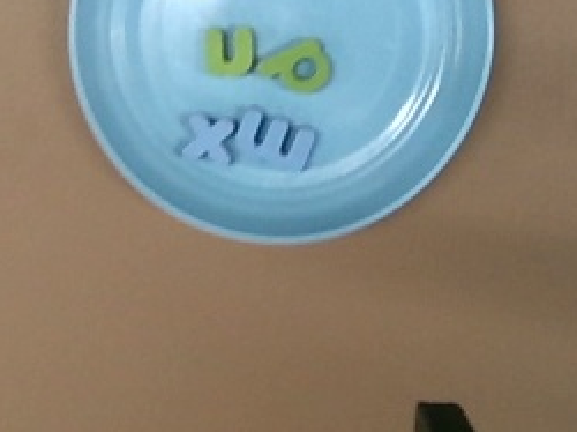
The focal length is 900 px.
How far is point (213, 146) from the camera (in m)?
0.449
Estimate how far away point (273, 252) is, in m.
0.464
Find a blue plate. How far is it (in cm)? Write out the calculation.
Position in the image: (282, 28)
Edge pixels: (70, 31), (492, 31)
Size in the image = 492 - 70 = 422 px
Real size ~ 19.8 cm
Depth = focal length * real size / size in the image = 900 * 19.8 / 422 = 42.2 cm
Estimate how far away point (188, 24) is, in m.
0.445
